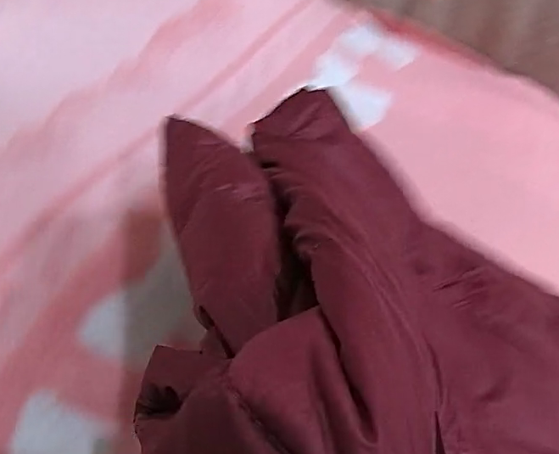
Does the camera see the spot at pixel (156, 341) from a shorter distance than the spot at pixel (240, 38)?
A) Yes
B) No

A) Yes

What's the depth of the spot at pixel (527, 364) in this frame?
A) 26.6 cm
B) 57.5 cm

A) 26.6 cm

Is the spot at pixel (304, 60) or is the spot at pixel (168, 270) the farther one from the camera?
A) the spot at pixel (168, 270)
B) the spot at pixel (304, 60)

B) the spot at pixel (304, 60)

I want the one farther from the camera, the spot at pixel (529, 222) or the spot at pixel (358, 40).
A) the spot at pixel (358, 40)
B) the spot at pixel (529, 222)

A) the spot at pixel (358, 40)

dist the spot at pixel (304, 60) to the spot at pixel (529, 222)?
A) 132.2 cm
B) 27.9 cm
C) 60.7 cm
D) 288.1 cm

B) 27.9 cm

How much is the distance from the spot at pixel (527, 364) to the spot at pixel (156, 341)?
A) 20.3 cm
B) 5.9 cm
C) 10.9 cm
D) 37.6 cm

A) 20.3 cm

